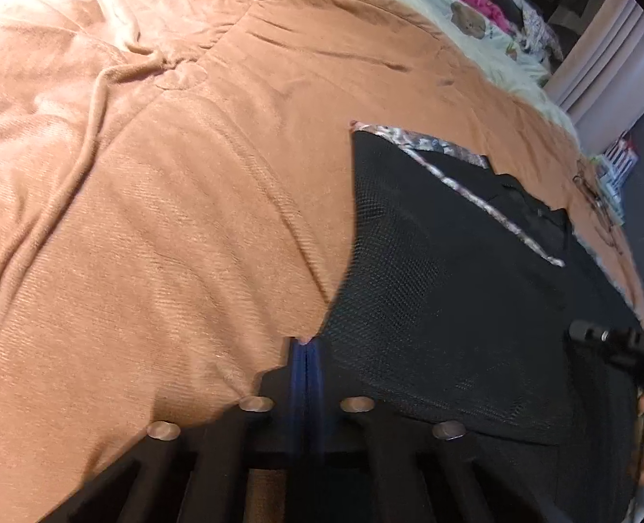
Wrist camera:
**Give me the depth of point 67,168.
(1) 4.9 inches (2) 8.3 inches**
1

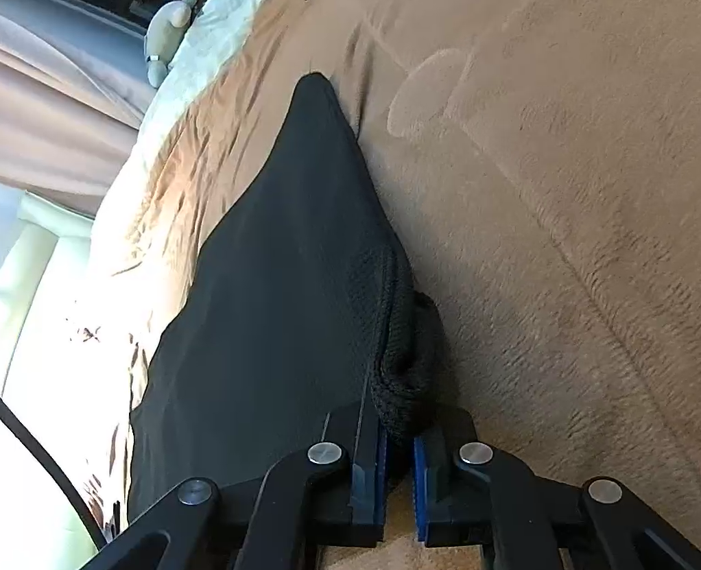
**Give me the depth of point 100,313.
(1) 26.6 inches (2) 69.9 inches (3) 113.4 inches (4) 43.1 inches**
4

